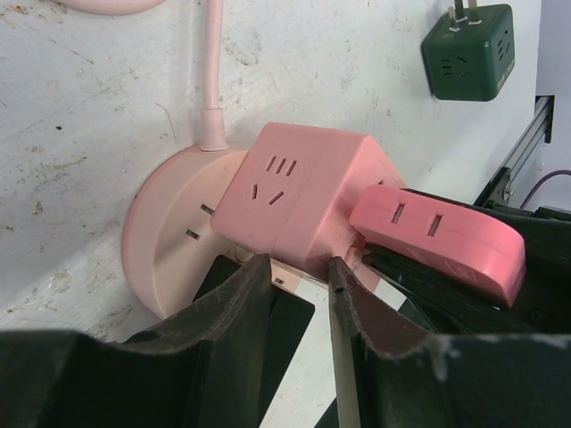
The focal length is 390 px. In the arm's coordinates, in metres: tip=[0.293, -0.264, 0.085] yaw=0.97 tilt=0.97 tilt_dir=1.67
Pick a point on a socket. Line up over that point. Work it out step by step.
Socket: at (437, 232)
Spot straight below the gripper: (297, 262)
Gap right in the image ≈ 0.011 m
Gap up in the image ≈ 0.022 m
Image right, in the arm's axes = (cos(yaw), sin(yaw)) = (cos(0.97), sin(0.97)) = (0.565, 0.825)
Image up, in the arm's axes = (-sin(yaw), cos(yaw)) = (-0.825, 0.565)
Move = gap right × image right + gap up × image up = 0.011 × (0.565, 0.825) + 0.022 × (-0.825, 0.565) = (-0.012, 0.022) m
Target = tip + move = (0.293, -0.264) + (-0.012, 0.022) = (0.281, -0.242) m
Distance to move = √((-0.012)² + 0.022²) = 0.025 m
Lined up to begin with (within 0.02 m)? 0.025 ≥ 0.02, so no
